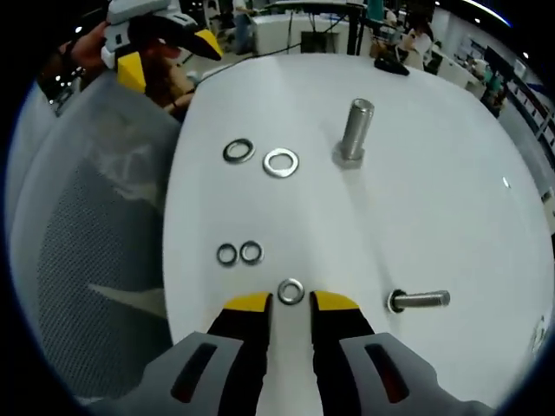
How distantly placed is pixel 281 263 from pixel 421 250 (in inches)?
4.89

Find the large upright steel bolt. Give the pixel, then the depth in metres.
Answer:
(355, 130), 0.132 metres

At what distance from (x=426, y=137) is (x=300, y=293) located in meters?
0.263

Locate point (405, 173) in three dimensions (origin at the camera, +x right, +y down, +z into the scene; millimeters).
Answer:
(129, -41, 163)

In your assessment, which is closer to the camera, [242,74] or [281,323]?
[281,323]

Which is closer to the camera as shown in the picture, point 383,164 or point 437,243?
point 437,243

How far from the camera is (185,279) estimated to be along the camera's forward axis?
5.12 inches

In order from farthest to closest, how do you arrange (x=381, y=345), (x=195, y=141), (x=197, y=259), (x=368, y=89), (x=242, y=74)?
(x=242, y=74), (x=368, y=89), (x=195, y=141), (x=197, y=259), (x=381, y=345)

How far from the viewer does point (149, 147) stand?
0.184 m

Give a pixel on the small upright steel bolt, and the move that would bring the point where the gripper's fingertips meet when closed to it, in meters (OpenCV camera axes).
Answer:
(421, 300), offset (0.077, -0.010, -0.049)

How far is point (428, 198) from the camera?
0.149 m

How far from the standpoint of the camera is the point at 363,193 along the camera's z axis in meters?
0.155

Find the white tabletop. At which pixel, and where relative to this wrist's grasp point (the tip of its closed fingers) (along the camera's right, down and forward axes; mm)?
(434, 174), offset (174, -106, 36)

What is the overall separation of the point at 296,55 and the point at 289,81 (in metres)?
0.191

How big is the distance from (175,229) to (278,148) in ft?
0.425

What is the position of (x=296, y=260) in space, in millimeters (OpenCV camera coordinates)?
(9, 36, 133)

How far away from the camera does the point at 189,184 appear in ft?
0.562

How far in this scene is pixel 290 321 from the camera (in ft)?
0.373

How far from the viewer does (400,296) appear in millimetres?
103

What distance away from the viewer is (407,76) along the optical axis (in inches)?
11.84
